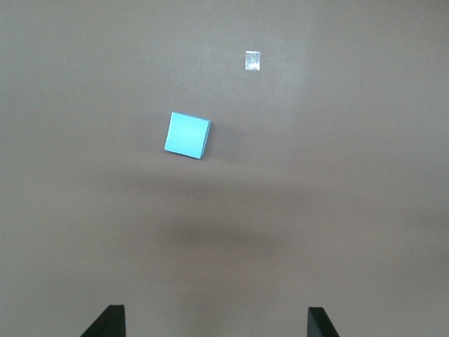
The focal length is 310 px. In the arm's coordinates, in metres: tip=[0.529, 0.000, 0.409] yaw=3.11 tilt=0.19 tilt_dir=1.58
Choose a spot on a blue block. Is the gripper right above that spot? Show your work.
Blue block: pixel (188, 135)
Where the gripper would land: (229, 166)
Error right in the image ≈ -0.063 m
Error up in the image ≈ 0.062 m
Image right, in the arm's axes = (cos(yaw), sin(yaw)) = (cos(3.11), sin(3.11)) = (-1.000, 0.032)
Image up, in the arm's axes = (-sin(yaw), cos(yaw)) = (-0.032, -1.000)
Move = error right · image right + error up · image up = -0.063 · (-1.000, 0.032) + 0.062 · (-0.032, -1.000) = (0.061, -0.064) m
New position = tip + move = (0.529, 0.000) + (0.061, -0.064) = (0.590, -0.064) m
Distance to move = √(0.061² + (-0.064)²) = 0.088 m
Lined up (within 0.02 m)? 0.088 ≥ 0.02, so no
